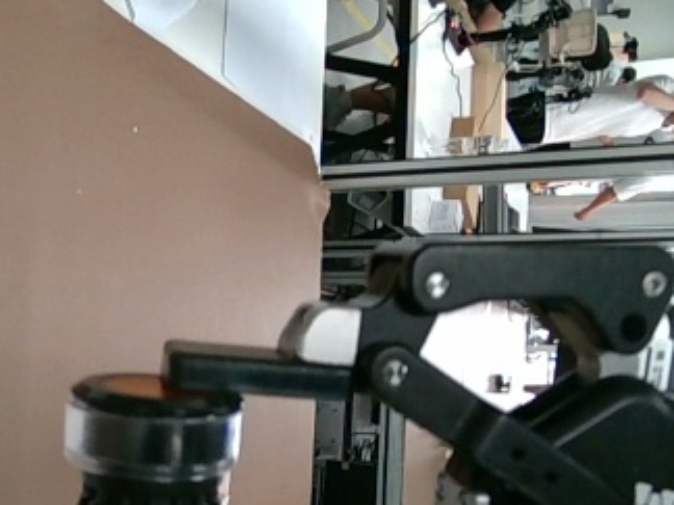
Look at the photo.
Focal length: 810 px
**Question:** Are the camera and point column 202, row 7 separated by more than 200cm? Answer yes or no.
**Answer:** No

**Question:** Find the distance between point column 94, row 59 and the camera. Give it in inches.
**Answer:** 31.7in

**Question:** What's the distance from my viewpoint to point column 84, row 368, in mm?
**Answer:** 773mm

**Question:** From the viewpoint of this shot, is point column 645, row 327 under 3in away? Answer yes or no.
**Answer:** No

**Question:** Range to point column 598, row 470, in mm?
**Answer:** 160mm

